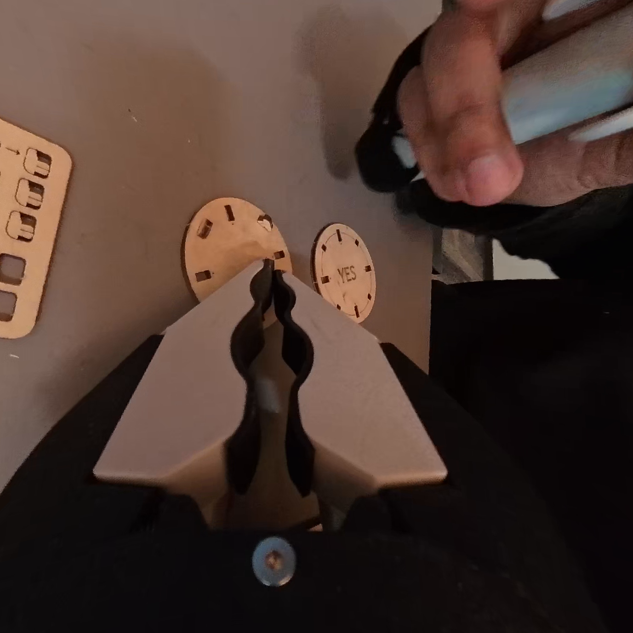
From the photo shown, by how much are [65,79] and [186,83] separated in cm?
4.4

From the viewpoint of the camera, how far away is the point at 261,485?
5.54 inches

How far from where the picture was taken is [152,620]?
44 mm

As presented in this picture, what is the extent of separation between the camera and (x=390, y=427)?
7.6 centimetres

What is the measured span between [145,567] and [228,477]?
2.3cm

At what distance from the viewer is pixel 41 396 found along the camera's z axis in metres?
0.088

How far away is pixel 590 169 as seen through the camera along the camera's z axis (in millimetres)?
133

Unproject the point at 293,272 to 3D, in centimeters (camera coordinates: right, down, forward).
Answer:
(-1.2, -2.0, 16.7)

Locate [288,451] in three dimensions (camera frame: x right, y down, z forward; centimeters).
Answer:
(-0.7, 2.9, 8.0)

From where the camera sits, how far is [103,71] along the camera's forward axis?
108 millimetres

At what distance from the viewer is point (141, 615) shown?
0.044m

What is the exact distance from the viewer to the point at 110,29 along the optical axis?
0.111m

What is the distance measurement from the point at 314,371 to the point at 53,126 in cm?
10.0

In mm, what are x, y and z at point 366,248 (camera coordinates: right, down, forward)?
(26, -38, 212)

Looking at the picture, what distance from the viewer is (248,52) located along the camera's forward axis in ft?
0.520

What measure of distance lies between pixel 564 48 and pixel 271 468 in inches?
6.46
